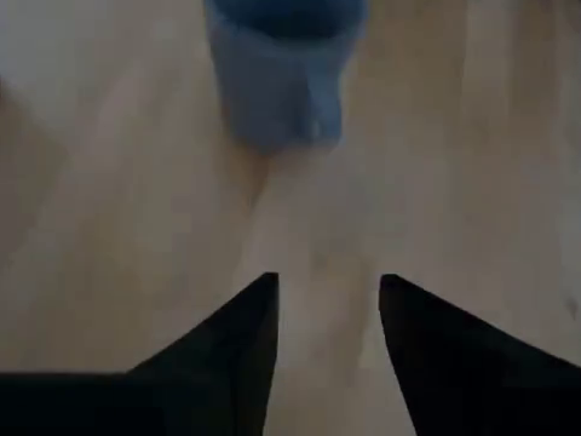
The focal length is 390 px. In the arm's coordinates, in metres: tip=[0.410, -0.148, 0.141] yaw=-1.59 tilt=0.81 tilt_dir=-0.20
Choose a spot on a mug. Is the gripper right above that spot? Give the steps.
Mug: at (279, 91)
Spot straight below the gripper: (267, 351)
Error right in the picture ≈ -0.006 m, ignoring height (the point only appears right of the landing spot because of the viewpoint)
Error up in the picture ≈ 0.130 m
Picture right, in the arm's axes = (cos(yaw), sin(yaw)) = (cos(-1.59), sin(-1.59)) = (-0.019, -1.000)
Picture up, in the arm's axes = (-sin(yaw), cos(yaw)) = (1.000, -0.019)
Move = error right × picture right + error up × picture up = -0.006 × (-0.019, -1.000) + 0.130 × (1.000, -0.019) = (0.130, 0.004) m
New position = tip + move = (0.410, -0.148) + (0.130, 0.004) = (0.540, -0.144) m
Distance to move = √(0.130² + 0.004²) = 0.130 m
Lined up (within 0.02 m)? 0.130 ≥ 0.02, so no
